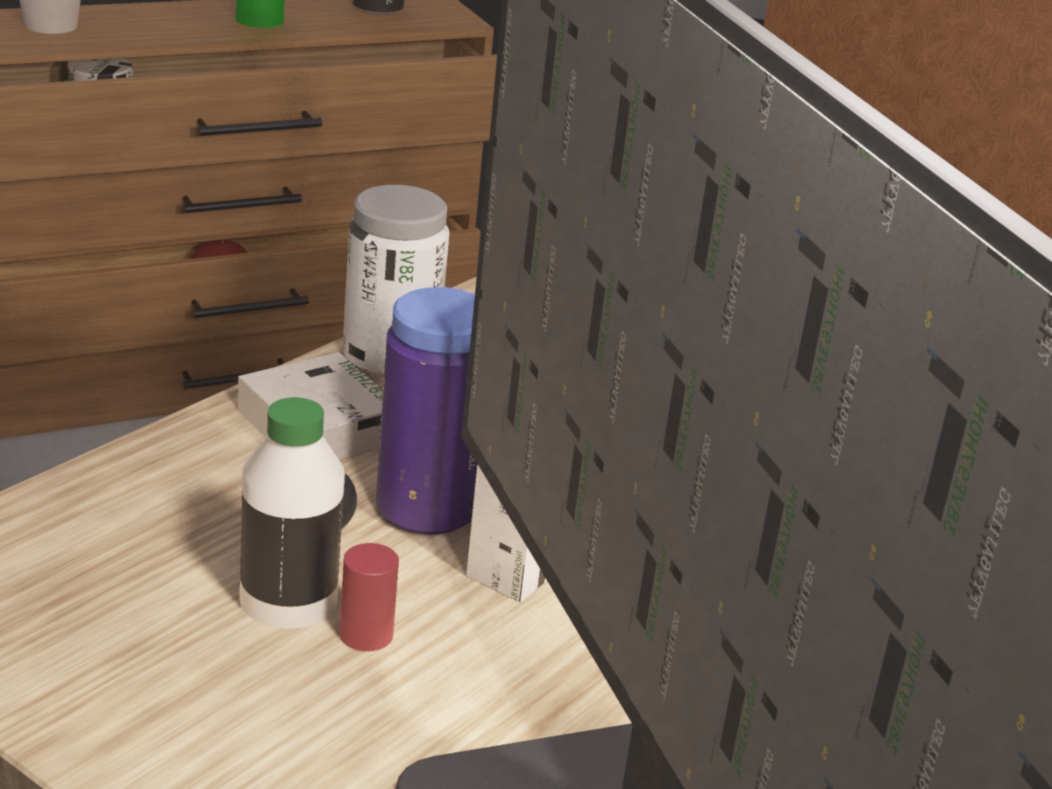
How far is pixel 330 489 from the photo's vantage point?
36.97 inches

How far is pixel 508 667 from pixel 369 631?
0.258 feet

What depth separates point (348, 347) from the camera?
1226 millimetres

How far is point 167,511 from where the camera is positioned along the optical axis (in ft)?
3.47

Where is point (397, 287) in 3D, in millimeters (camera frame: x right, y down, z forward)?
(-87, -73, 1185)

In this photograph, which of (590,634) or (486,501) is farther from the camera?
(486,501)

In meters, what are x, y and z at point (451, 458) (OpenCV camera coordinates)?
(-0.044, 0.038, 1.032)

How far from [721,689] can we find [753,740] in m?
0.03

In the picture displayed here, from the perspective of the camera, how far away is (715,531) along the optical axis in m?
0.68

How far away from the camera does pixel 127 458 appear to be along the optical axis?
1.10 meters

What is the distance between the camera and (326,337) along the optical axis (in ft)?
7.68

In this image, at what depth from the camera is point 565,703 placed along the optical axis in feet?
3.08

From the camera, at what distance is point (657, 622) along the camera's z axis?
0.74m

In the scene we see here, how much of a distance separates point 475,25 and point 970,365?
1.80m

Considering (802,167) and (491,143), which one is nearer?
(802,167)

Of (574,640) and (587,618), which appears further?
(574,640)

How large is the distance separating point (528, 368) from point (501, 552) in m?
0.18
